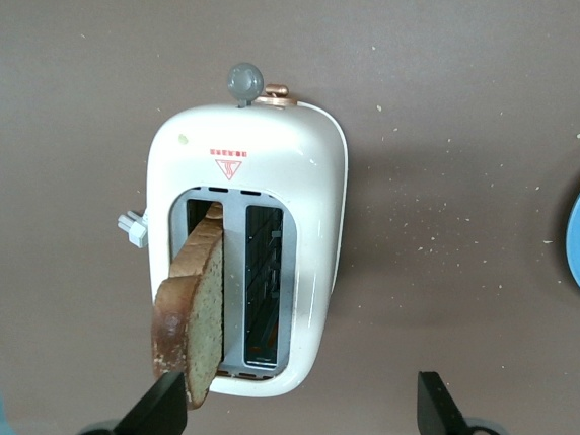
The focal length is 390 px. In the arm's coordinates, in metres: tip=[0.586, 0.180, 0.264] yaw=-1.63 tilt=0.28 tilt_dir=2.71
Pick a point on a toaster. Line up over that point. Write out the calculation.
Toaster: pixel (265, 155)
Spot straight below the gripper: (329, 262)
Error right in the picture ≈ -0.038 m
Error up in the picture ≈ 0.077 m
Picture right, in the arm's axes = (cos(yaw), sin(yaw)) = (cos(-1.63), sin(-1.63)) = (-0.059, -0.998)
Picture up, in the arm's axes = (-sin(yaw), cos(yaw)) = (0.998, -0.059)
Move = error right · picture right + error up · picture up = -0.038 · (-0.059, -0.998) + 0.077 · (0.998, -0.059) = (0.079, 0.033) m
New position = tip + move = (0.586, 0.180) + (0.079, 0.033) = (0.665, 0.213) m
Distance to move = √(0.079² + 0.033²) = 0.086 m
Already lined up (within 0.02 m)? 0.086 ≥ 0.02, so no
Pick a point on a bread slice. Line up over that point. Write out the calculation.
Bread slice: pixel (188, 308)
Spot straight below the gripper: (329, 262)
Error right in the picture ≈ -0.071 m
Error up in the picture ≈ 0.004 m
Picture right, in the arm's axes = (cos(yaw), sin(yaw)) = (cos(-1.63), sin(-1.63)) = (-0.059, -0.998)
Picture up, in the arm's axes = (-sin(yaw), cos(yaw)) = (0.998, -0.059)
Move = error right · picture right + error up · picture up = -0.071 · (-0.059, -0.998) + 0.004 · (0.998, -0.059) = (0.008, 0.071) m
New position = tip + move = (0.586, 0.180) + (0.008, 0.071) = (0.594, 0.251) m
Distance to move = √(0.008² + 0.071²) = 0.071 m
Already lined up (within 0.02 m)? 0.071 ≥ 0.02, so no
